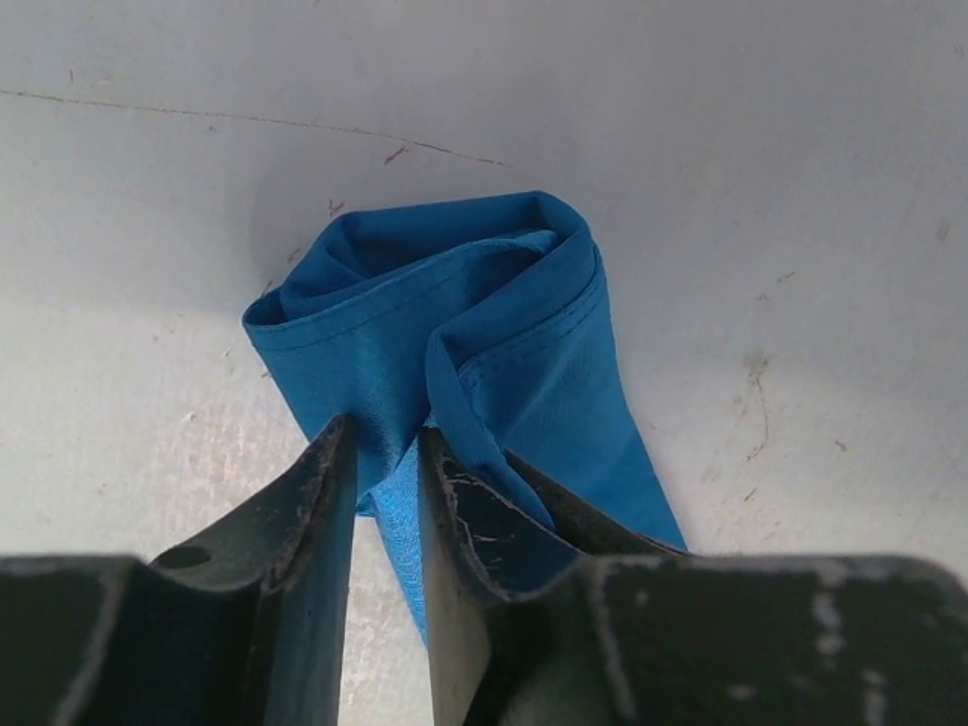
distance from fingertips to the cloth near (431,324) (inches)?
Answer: 1.2 inches.
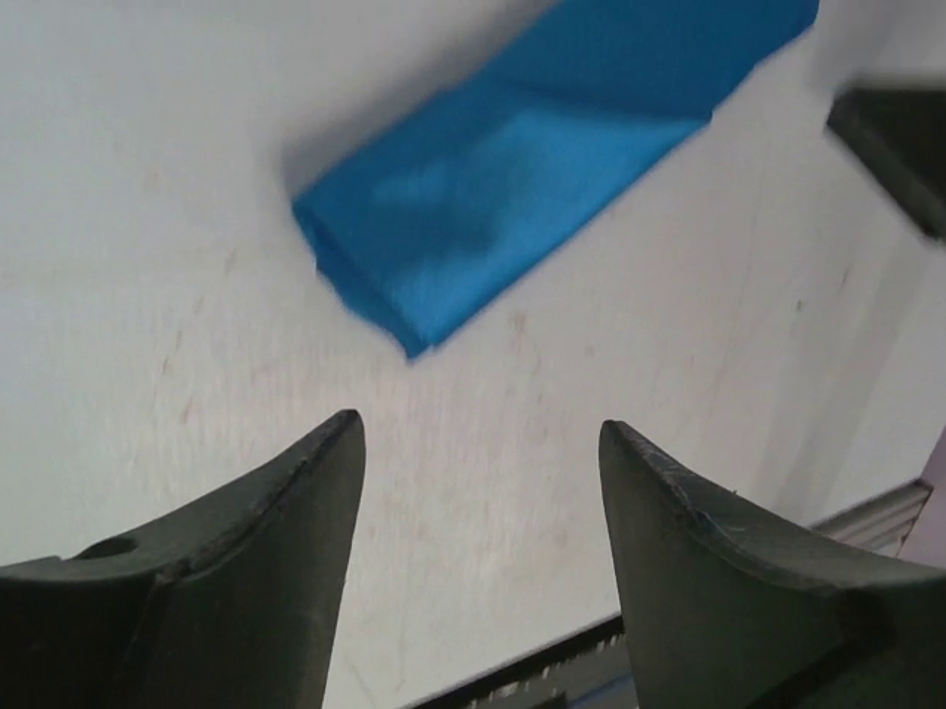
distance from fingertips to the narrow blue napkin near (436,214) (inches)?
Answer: 4.6 inches.
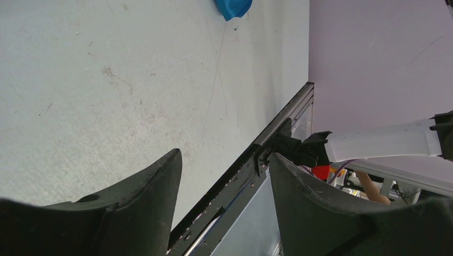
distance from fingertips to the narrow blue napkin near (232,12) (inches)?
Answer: 10.8 inches.
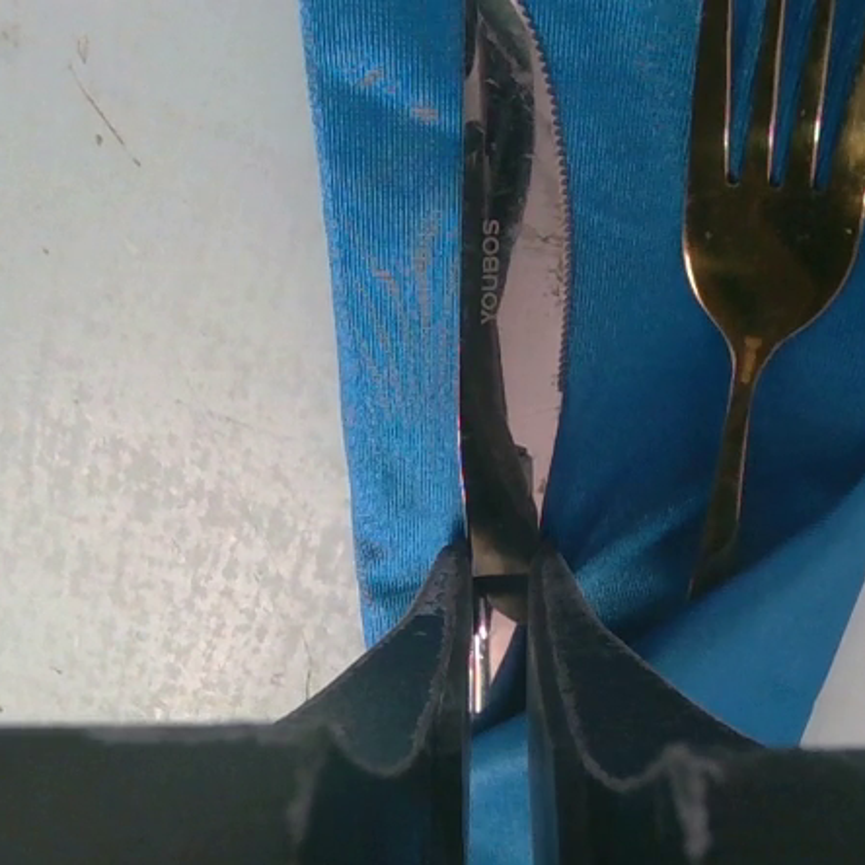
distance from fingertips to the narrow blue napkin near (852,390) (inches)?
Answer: 2.6 inches.
